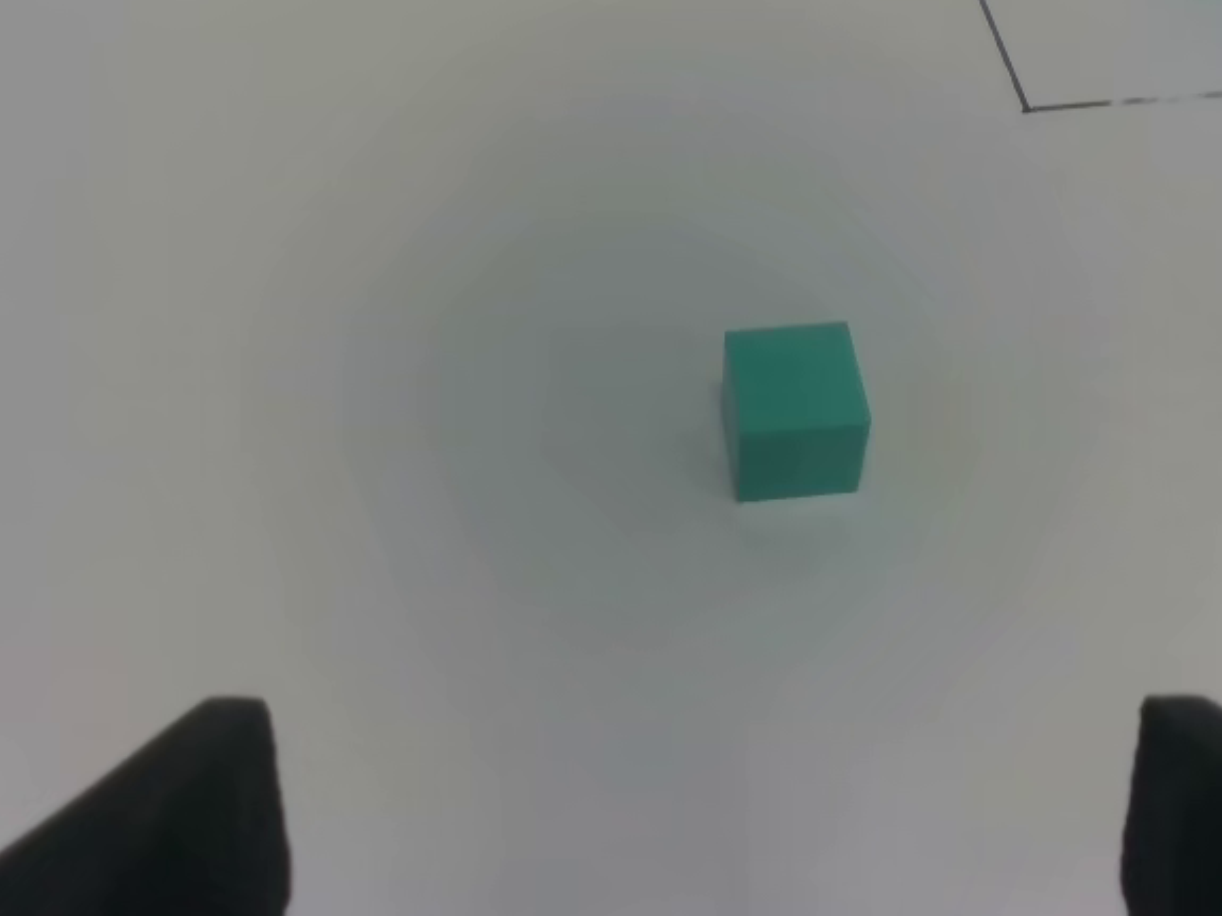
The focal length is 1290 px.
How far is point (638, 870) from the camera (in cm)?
35.6
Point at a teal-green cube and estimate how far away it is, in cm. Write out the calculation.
Pixel: (795, 411)
Opposite edges: (788, 328), (804, 495)
Apparent size = √((804 - 788)² + (495 - 328)²) = 168 px
True size ≈ 5.5 cm
Depth = focal length × true size / apparent size = 1290 × 5.5 / 168 = 42.2 cm
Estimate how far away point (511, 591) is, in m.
0.406
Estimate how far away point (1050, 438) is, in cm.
43.9
